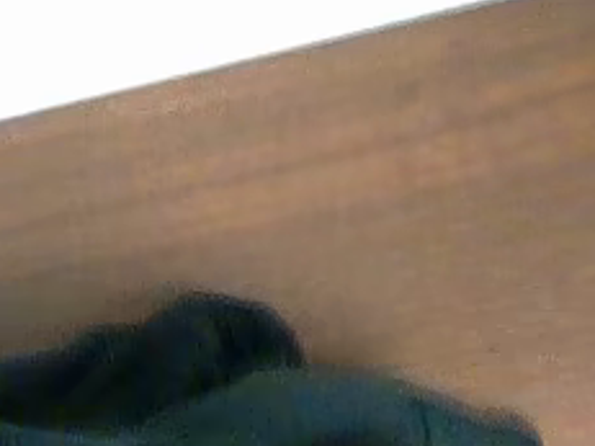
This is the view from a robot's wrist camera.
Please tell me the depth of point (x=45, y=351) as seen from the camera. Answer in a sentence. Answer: It's 21 inches away.
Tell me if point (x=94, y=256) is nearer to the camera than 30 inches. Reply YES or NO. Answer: YES
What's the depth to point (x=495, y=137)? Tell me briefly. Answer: About 22 inches from the camera.
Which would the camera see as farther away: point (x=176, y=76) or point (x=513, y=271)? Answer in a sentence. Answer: My answer is point (x=176, y=76).
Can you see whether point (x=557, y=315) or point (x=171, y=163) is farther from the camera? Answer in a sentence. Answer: Point (x=171, y=163), it's more distant.
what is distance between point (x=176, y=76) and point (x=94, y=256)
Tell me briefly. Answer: ~6 inches
